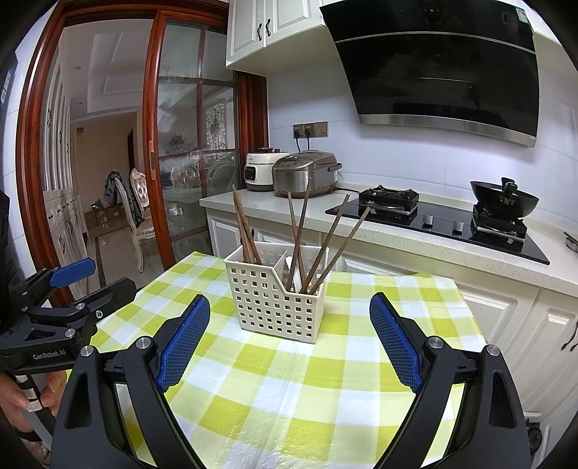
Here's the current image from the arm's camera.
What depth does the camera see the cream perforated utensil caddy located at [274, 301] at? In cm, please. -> 33 cm
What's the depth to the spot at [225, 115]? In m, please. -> 1.34 m
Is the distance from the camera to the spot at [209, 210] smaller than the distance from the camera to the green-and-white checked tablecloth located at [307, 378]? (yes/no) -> No
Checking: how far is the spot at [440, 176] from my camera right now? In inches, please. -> 34 in
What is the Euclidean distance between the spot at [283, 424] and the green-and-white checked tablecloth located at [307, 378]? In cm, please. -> 8 cm
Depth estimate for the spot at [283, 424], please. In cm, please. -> 21 cm
